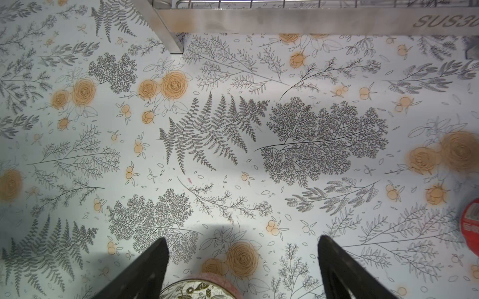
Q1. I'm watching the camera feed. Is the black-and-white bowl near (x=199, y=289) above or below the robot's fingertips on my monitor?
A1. Below

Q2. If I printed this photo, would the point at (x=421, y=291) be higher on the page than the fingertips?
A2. No

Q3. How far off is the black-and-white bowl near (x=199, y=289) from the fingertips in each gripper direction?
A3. Left by 51 mm, down by 139 mm, forward by 46 mm

